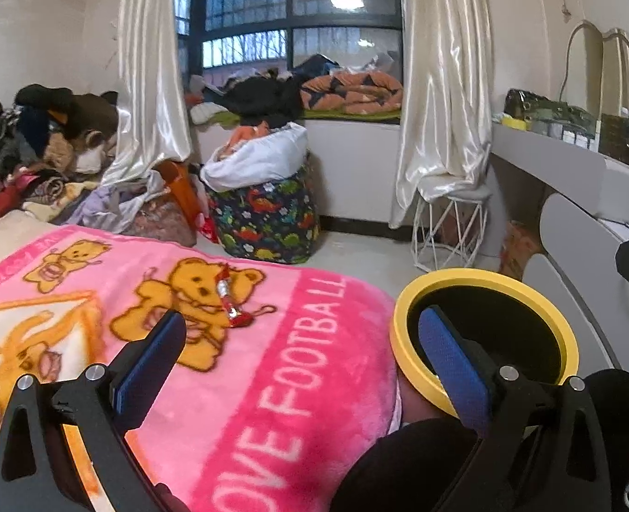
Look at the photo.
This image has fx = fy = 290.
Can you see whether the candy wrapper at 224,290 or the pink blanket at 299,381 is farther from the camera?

The candy wrapper

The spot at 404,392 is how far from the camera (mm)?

291mm

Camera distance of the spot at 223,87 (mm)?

1772mm

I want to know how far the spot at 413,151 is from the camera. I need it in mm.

1227mm

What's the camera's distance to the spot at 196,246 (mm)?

1514mm

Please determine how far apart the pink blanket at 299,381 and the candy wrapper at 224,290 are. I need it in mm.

166mm

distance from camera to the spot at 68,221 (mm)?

1088mm

